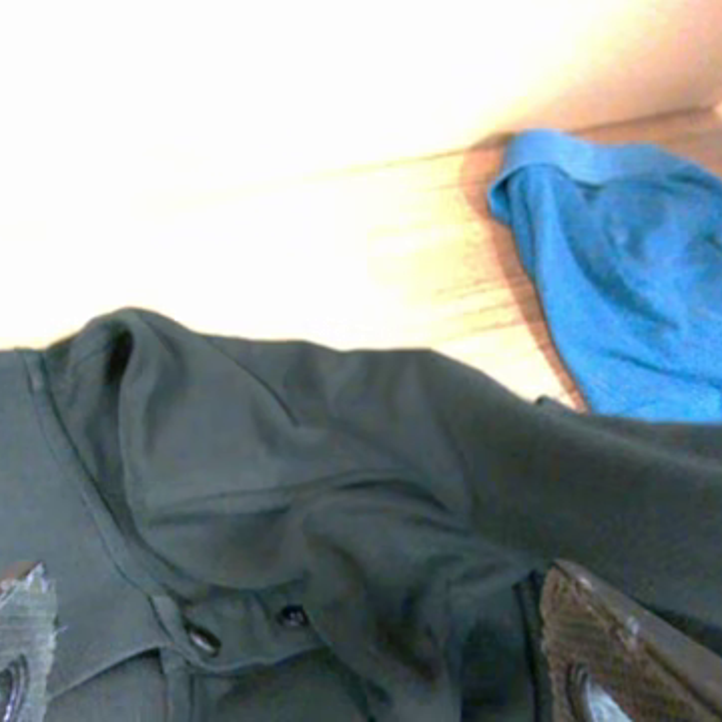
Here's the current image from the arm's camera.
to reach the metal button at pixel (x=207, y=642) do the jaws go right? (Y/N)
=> N.
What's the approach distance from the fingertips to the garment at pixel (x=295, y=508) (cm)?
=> 13.3 cm.
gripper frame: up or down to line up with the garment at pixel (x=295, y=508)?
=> Down.
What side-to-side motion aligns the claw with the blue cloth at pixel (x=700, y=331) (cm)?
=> Right: 23.5 cm.
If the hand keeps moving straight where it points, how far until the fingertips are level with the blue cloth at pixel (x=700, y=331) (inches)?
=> 11.1 in.
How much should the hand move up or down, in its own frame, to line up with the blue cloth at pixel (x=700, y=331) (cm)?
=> Down: 8.0 cm.
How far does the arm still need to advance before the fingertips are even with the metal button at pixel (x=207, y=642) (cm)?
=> 8.9 cm.
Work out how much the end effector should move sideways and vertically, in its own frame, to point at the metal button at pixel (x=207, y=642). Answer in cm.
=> Left: 3.3 cm, then down: 11.5 cm.
